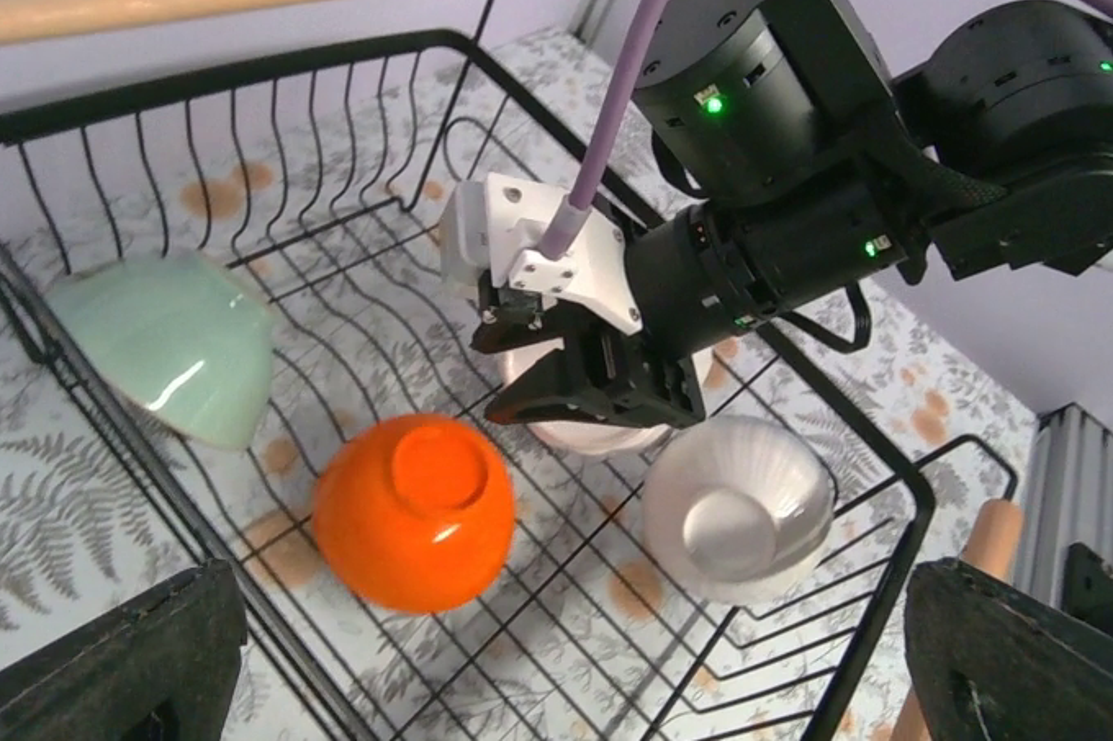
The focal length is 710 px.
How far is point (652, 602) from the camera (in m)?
0.462
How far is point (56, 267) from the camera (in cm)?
43.7
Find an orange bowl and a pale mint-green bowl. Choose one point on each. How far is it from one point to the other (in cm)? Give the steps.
Orange bowl: at (416, 494), depth ~ 36.0 cm
Pale mint-green bowl: at (164, 319), depth ~ 32.4 cm
Difference in the image plane ~ 14.0 cm
Depth difference = 36.0 - 32.4 = 3.6 cm
Straight-line distance = sqrt(difference in the image plane**2 + depth difference**2) = sqrt(14.0**2 + 3.6**2) = 14.5 cm
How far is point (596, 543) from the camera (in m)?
0.474
